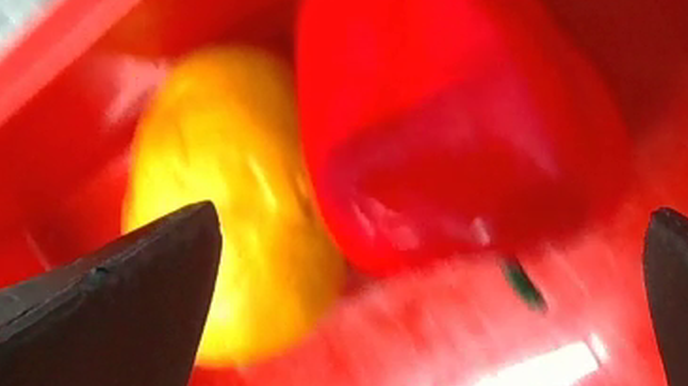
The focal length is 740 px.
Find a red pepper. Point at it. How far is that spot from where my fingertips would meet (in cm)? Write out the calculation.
Where the fingertips would meet: at (425, 225), depth ~ 14.9 cm
Red pepper: at (464, 132), depth ~ 15.9 cm
Forward = object depth - fingertip depth = 15.9 - 14.9 = 1.0 cm
Right of the fingertips ~ 0.8 cm
Down from the fingertips ~ -1.9 cm
Straight-line distance = sqrt(forward**2 + right**2 + down**2) = sqrt(1.0**2 + 0.8**2 + (-1.9)**2) = 2.3 cm
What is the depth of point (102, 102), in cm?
21.3
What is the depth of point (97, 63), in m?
0.188
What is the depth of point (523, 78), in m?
0.156
